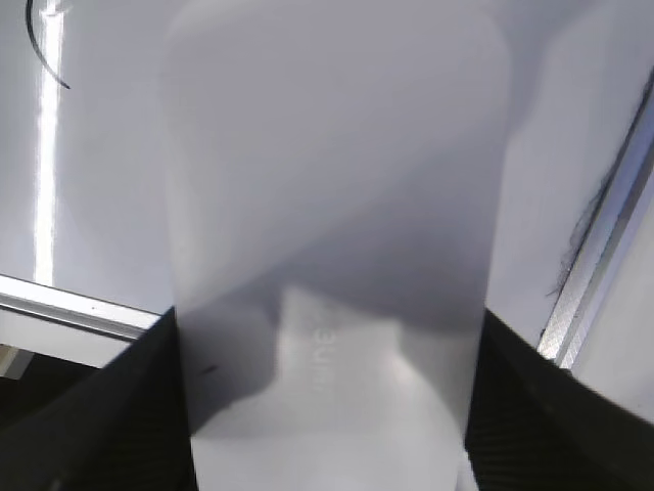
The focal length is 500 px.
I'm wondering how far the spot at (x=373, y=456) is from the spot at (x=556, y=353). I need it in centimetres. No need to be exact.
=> About 16 centimeters
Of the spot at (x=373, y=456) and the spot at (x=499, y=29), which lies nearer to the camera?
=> The spot at (x=373, y=456)
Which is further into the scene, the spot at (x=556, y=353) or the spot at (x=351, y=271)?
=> The spot at (x=556, y=353)
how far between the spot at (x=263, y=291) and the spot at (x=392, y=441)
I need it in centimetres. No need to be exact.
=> About 5 centimeters
